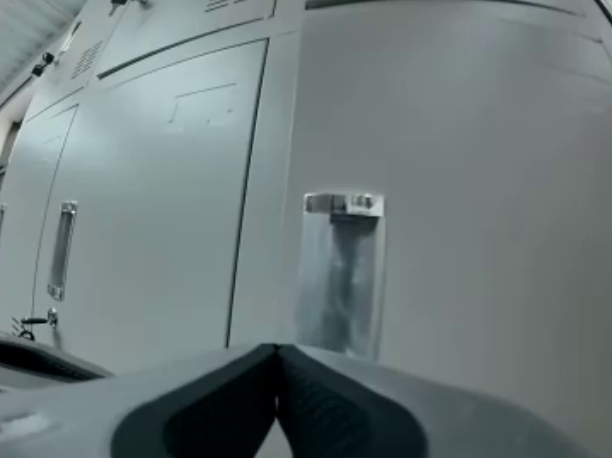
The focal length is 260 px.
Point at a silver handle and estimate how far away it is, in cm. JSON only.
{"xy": [343, 273], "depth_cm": 13.6}
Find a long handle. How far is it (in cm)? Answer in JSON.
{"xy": [58, 254], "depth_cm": 23.3}
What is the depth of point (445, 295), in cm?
11.6
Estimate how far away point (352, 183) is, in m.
0.146
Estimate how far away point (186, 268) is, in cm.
17.2
